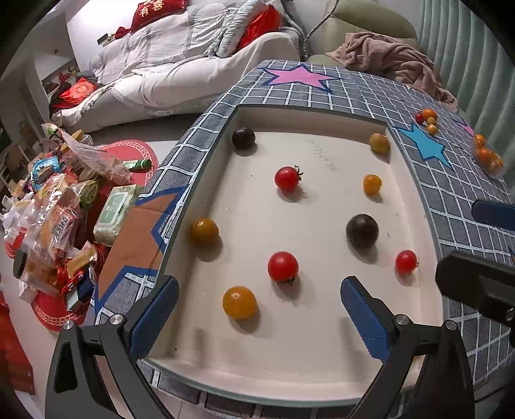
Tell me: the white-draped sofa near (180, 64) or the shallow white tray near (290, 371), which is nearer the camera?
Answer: the shallow white tray
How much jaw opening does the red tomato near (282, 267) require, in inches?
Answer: around 0.9 in
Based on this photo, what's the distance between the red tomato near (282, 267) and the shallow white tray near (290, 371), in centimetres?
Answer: around 7.6 cm
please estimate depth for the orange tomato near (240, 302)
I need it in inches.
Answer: around 4.7 in
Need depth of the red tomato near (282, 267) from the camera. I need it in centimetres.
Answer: around 13.1 cm
